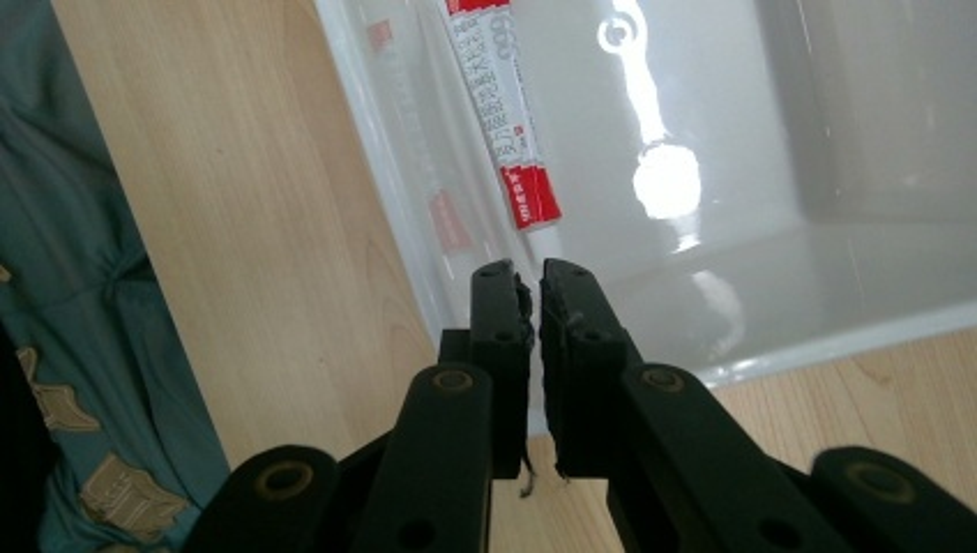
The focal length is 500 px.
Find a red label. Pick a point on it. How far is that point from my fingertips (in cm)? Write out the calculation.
Where the fingertips would meet: pixel (526, 314), depth ≈ 11.2 cm
Red label: pixel (533, 206), depth ≈ 23.0 cm
Forward = object depth − fingertip depth = 23.0 − 11.2 = 11.8 cm
Right of the fingertips ≈ 1.3 cm
Down from the fingertips ≈ -4.1 cm
Straight-line distance = √(forward² + right² + down²) = √(11.8² + 1.3² + (-4.1)²) = 12.6 cm
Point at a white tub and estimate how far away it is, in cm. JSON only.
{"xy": [782, 259], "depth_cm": 23.3}
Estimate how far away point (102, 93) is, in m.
0.263
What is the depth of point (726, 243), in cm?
23.5
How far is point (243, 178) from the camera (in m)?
0.262
